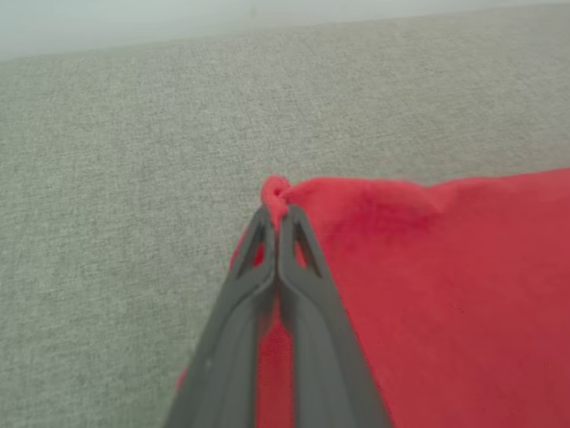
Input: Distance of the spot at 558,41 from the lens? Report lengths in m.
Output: 0.260
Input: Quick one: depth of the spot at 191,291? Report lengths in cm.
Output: 13.6
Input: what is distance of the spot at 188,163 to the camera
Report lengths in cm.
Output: 16.9
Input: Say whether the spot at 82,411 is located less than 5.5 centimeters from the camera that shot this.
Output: No
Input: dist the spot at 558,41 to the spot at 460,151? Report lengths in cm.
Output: 15.6
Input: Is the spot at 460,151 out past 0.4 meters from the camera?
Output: No
